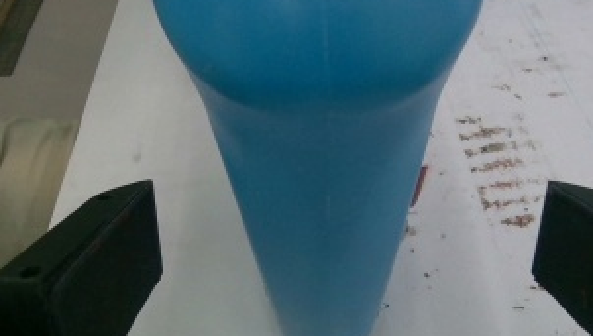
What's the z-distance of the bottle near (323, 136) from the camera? About 2.4 in.
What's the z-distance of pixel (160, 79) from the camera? About 11.1 in.
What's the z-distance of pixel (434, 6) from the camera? About 2.1 in.
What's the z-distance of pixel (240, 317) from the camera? About 7.6 in.
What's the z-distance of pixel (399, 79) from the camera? About 2.2 in.
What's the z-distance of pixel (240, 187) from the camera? About 3.3 in.
